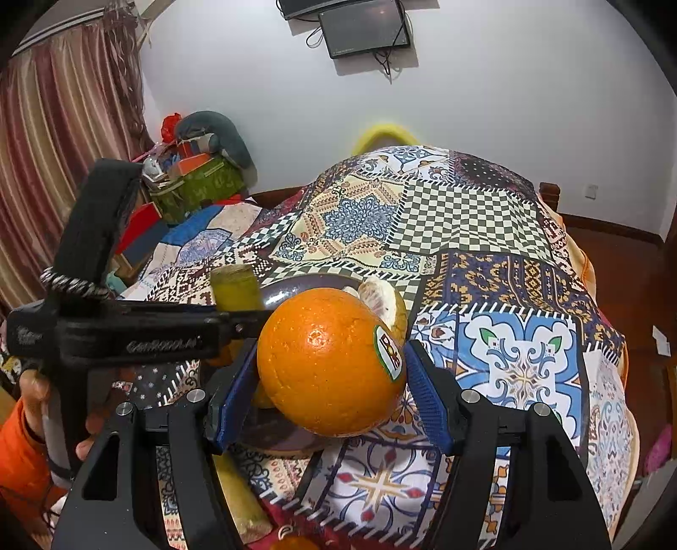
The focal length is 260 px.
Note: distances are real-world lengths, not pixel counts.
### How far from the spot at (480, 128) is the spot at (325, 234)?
approx. 115.5cm

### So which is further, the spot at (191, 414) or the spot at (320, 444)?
the spot at (320, 444)

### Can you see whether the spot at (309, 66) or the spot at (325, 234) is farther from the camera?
the spot at (309, 66)

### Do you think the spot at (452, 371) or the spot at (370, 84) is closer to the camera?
the spot at (452, 371)

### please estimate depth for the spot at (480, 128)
approx. 97.9cm

